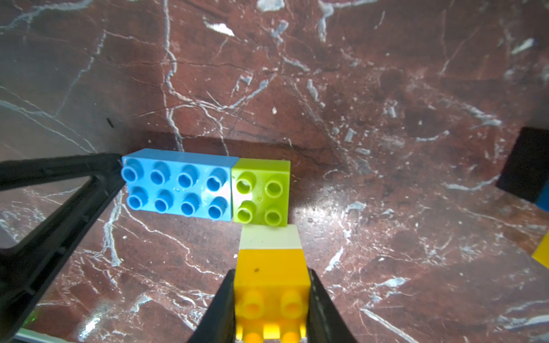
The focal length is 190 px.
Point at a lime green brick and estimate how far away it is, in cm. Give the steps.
Pixel: (260, 177)
Edge pixels: (232, 190), (288, 193)
Size in pixels = sqrt((288 - 232)**2 + (193 - 190)**2) = 56 px
Real size ~ 3.1 cm
Distance from the camera = focal length * real size / size in pixels = 190 * 3.1 / 56 = 10.5 cm
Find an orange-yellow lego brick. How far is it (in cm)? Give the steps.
Pixel: (271, 277)
Edge pixels: (234, 295), (308, 295)
Size in pixels = 308 - 234 = 74 px
Real size ~ 3.0 cm
Distance from the camera = focal length * real size / size in pixels = 190 * 3.0 / 74 = 7.7 cm
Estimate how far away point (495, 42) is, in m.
0.089
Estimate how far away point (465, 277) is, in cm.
12.8
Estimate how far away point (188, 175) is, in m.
0.101
